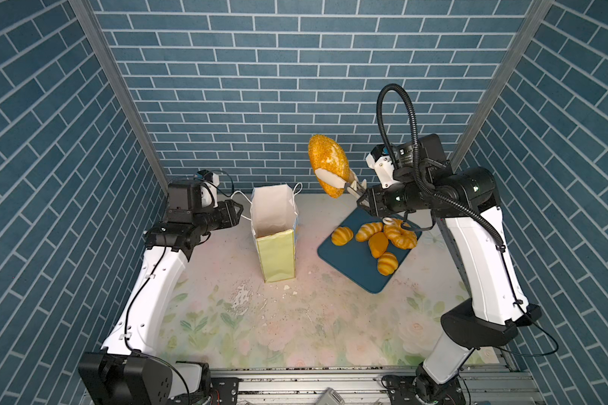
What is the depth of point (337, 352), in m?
0.830
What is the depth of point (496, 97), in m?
0.915
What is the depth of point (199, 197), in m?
0.592
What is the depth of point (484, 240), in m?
0.414
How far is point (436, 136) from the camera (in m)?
0.463
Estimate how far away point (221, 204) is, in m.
0.669
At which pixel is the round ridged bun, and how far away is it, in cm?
(341, 236), 104.7 cm
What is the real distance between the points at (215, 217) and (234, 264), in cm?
40.6
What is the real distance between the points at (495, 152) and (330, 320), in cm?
77.7
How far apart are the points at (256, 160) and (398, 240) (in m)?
0.644
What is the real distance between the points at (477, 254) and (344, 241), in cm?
64.6
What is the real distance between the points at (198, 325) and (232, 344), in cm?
12.8
